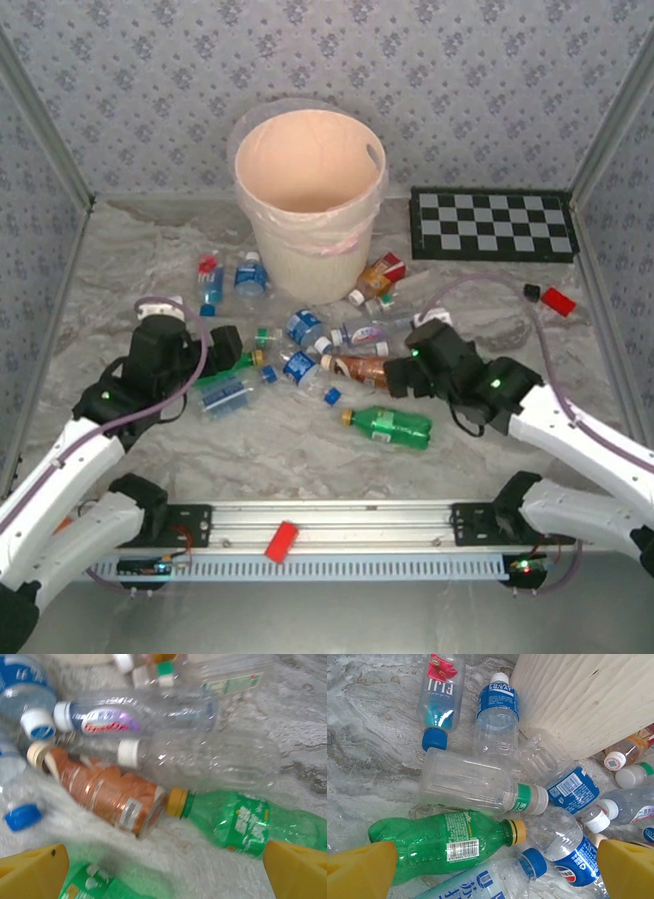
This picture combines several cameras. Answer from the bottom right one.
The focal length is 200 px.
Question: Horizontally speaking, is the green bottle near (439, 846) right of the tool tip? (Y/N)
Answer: N.

